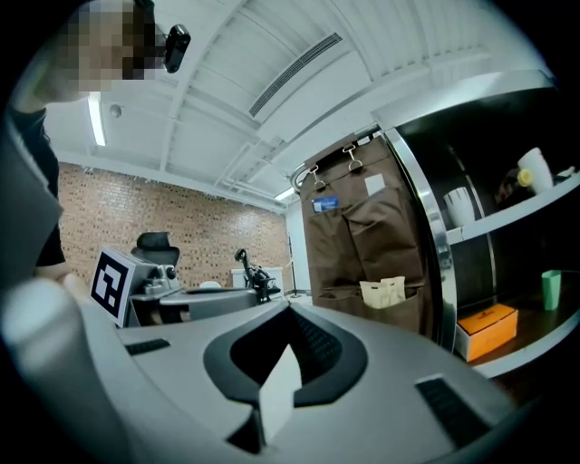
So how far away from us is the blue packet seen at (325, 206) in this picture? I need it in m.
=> about 0.29 m
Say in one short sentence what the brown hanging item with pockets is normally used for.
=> It is normally used for holding and organising small items in its pockets.
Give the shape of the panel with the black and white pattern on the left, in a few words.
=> Flat and square
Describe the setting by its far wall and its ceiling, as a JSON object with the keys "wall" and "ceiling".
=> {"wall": "brown brick", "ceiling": "white, with a long vent and strip lighting"}
